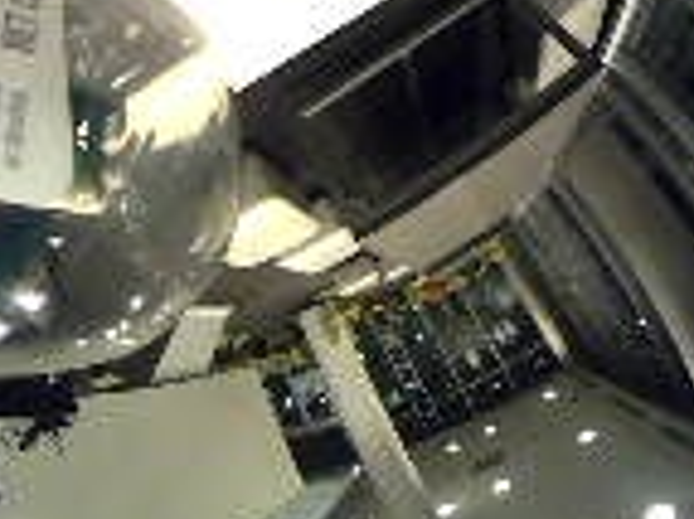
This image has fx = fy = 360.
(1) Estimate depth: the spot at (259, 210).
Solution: It's roughly 136.7 centimetres from the lens.
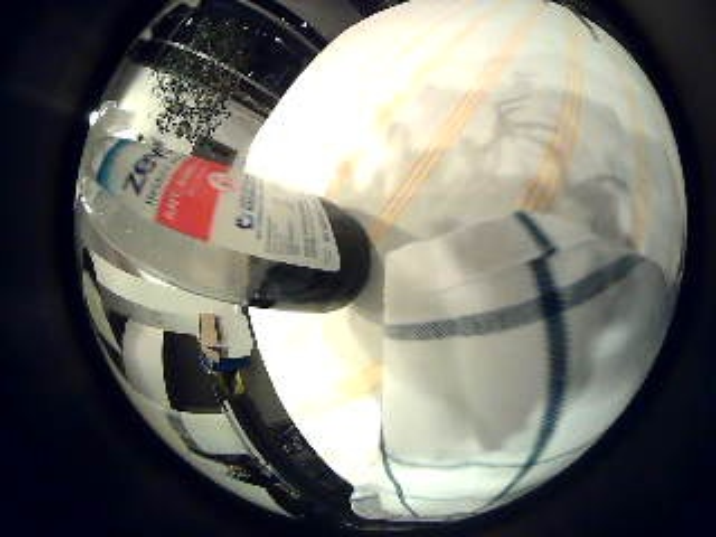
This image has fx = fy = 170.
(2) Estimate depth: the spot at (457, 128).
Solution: It's roughly 9.7 centimetres from the lens.
